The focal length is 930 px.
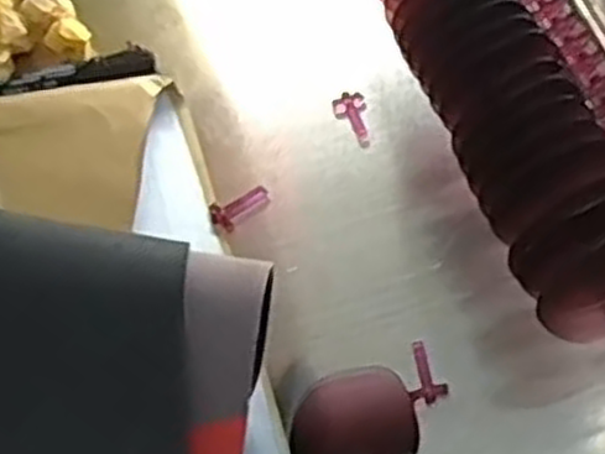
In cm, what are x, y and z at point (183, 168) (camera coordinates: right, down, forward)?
(-5.8, -2.9, 48.4)

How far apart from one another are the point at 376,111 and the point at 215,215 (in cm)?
10.0

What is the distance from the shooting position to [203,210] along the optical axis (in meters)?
0.468

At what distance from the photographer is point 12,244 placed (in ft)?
1.206

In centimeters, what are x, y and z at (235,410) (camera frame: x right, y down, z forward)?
(-2.4, 6.9, 35.2)

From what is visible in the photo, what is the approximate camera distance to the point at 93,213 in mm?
458

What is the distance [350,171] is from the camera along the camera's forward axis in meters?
0.471

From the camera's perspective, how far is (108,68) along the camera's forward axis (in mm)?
512

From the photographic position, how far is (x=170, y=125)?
500 millimetres

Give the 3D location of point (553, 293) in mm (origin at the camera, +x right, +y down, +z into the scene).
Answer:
(89, 24, 321)

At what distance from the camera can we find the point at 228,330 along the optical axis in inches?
14.08

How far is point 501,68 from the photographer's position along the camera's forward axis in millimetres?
357

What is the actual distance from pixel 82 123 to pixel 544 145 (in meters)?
0.242

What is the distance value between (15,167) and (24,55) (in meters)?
0.104

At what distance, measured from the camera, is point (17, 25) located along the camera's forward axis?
0.532 metres
